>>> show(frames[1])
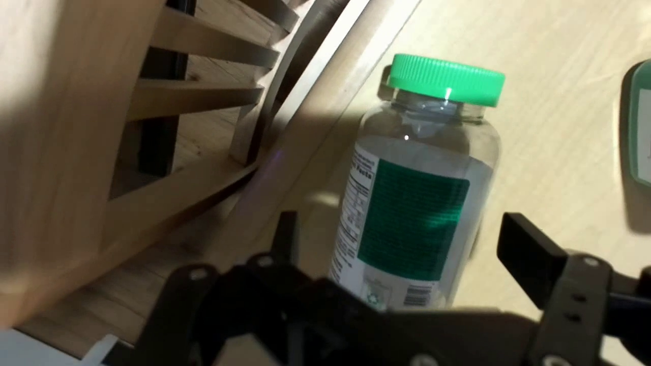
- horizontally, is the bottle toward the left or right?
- Right
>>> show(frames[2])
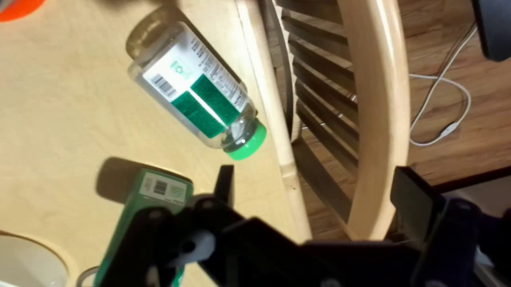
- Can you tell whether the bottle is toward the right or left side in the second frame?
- Left
